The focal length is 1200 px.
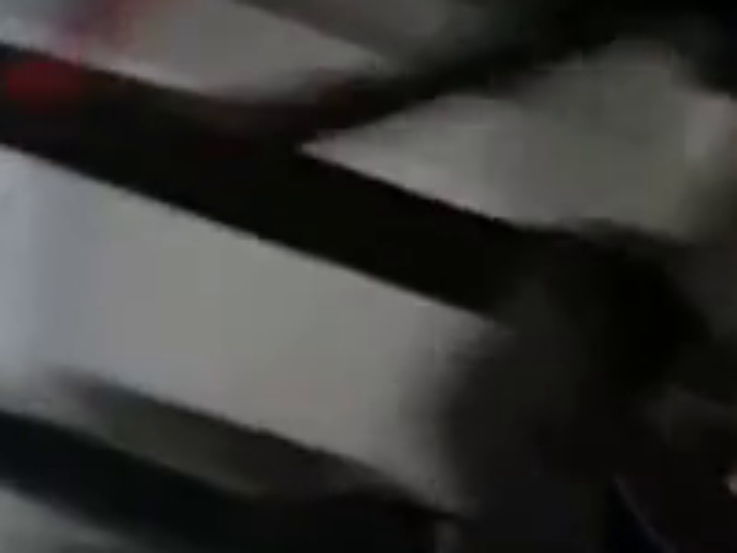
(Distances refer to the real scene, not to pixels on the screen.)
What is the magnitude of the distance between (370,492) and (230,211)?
23.4cm

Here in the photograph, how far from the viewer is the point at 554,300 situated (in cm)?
16.5

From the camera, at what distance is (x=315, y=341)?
13.345 ft

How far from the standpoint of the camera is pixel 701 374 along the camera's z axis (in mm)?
143

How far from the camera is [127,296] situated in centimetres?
415.7

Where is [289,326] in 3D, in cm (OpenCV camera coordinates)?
(-25.3, 16.7, 407.5)

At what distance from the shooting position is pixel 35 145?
479mm

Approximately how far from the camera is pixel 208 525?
634mm

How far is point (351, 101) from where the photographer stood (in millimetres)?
461

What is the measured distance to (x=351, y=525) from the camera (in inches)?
25.60

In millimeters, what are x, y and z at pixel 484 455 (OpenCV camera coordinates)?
(17, 25, 170)

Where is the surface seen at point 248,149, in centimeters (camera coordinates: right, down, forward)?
(-4.5, -5.0, 47.5)

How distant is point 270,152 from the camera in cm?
47.6
